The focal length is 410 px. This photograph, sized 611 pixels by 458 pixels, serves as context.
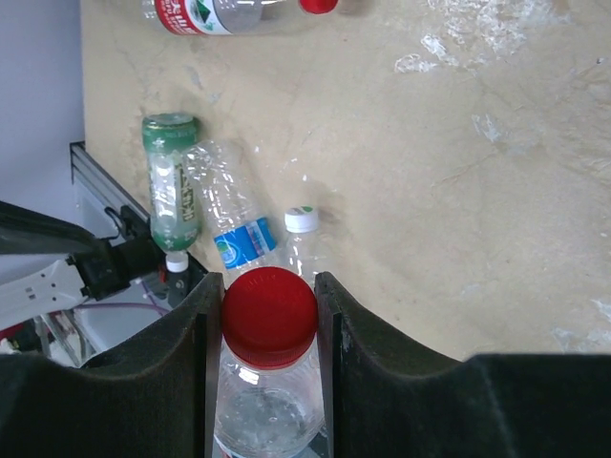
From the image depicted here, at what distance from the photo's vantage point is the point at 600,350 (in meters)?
0.31

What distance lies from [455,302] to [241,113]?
0.30m

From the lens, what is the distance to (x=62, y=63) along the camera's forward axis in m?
0.66

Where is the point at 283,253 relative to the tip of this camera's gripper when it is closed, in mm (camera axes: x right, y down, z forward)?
(-14, 10, 331)

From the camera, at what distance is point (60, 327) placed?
1.35 m

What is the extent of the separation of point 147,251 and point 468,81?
52.1cm

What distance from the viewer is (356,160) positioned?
0.39 metres

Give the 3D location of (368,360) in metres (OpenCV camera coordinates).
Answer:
(0.011, 0.022, 0.071)

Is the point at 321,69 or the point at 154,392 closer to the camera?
the point at 154,392

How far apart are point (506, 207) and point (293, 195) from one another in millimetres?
211

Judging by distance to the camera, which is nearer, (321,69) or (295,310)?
(295,310)

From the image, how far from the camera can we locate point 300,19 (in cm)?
37.6

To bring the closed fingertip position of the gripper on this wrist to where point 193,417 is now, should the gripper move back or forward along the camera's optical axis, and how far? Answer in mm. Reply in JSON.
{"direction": "back", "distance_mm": 65}

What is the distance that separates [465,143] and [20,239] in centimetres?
29.5

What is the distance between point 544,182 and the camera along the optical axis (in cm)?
29.7

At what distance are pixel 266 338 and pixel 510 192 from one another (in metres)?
0.25

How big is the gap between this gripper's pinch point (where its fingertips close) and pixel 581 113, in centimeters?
24.1

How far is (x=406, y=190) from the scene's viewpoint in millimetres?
364

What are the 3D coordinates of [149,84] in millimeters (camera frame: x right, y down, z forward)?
(-216, -200, 556)

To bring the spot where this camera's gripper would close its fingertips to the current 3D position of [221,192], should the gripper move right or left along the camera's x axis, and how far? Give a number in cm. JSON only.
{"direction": "left", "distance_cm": 8.4}

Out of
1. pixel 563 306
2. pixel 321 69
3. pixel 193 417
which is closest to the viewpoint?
pixel 193 417

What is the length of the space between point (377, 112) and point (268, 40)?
0.455 feet

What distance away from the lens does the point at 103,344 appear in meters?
1.02

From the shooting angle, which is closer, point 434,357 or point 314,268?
point 434,357

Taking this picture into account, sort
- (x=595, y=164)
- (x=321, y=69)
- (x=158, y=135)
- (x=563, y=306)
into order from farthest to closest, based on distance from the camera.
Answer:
1. (x=158, y=135)
2. (x=321, y=69)
3. (x=563, y=306)
4. (x=595, y=164)

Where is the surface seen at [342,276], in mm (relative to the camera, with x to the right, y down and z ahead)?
(38, 50, 442)

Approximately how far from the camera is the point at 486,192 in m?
0.32
